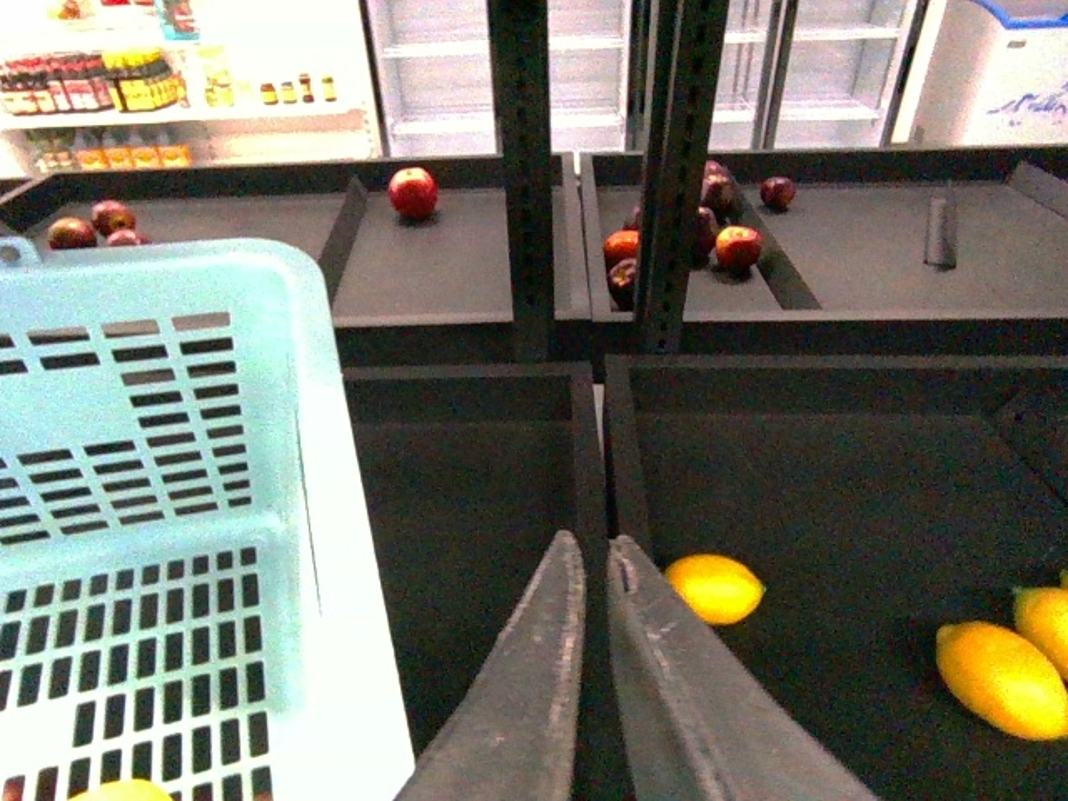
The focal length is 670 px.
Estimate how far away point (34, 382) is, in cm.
30.5
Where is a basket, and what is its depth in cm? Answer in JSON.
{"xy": [169, 503], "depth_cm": 37.7}
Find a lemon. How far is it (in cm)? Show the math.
Location: (716, 588)
Edges: (688, 556), (748, 616)
Span in the image = √((748 - 688)² + (616 - 556)²) = 85 px
True span ≈ 6.8 cm
Depth = focal length × true span / span in the image = 670 × 6.8 / 85 = 53.6 cm
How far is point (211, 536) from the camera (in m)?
0.40
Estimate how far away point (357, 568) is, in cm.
20.6
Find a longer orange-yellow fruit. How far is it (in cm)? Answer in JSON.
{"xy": [1002, 676], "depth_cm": 47.9}
